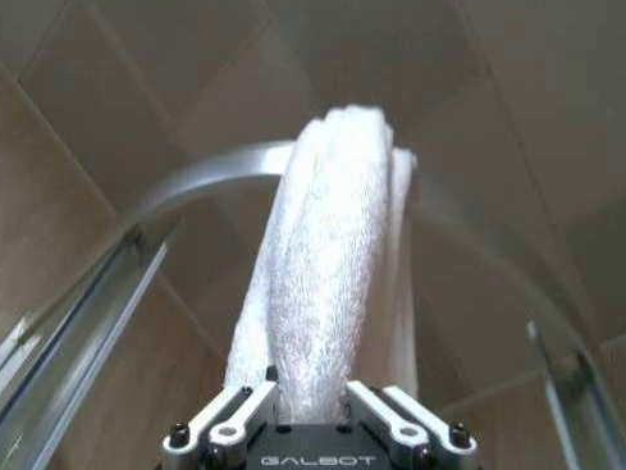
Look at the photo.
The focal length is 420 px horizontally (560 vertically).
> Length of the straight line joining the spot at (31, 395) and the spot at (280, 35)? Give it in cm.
Roughly 61.0 cm.
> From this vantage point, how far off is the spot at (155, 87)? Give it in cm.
Roughly 88.8 cm.
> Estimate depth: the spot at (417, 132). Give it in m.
Roughly 0.841 m.
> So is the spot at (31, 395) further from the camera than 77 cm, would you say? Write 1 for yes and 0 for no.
0
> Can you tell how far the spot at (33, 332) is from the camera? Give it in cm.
Roughly 74.4 cm.
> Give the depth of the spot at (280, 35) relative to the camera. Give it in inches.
Roughly 31.3 in.
